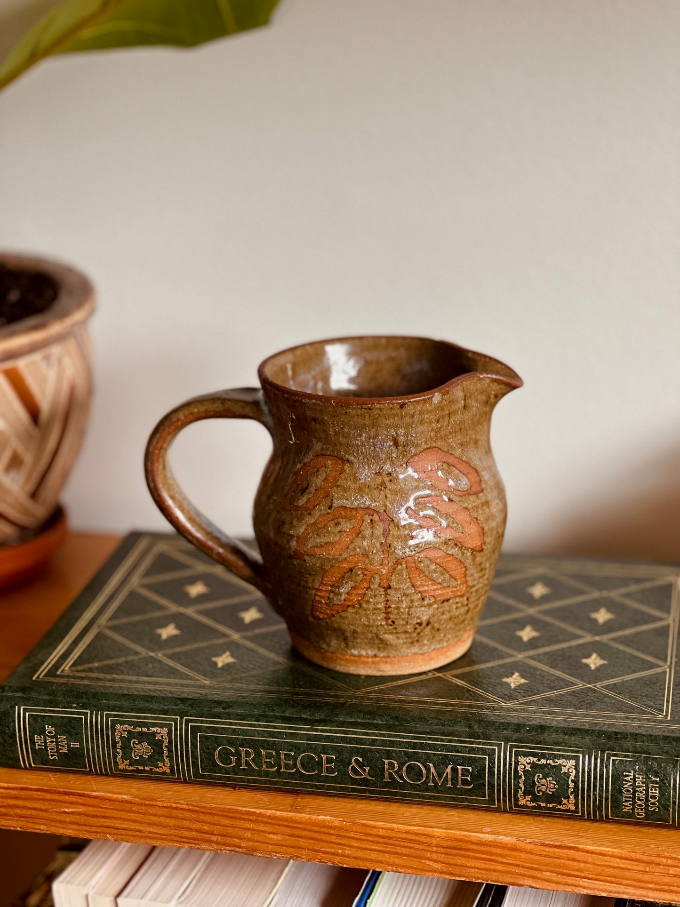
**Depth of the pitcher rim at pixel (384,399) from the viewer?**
556 mm.

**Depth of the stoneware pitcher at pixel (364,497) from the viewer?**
569 mm.

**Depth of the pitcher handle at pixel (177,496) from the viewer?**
614 mm.

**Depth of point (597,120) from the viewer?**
690 mm.

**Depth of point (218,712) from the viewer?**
581 mm.

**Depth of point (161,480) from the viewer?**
610 mm.

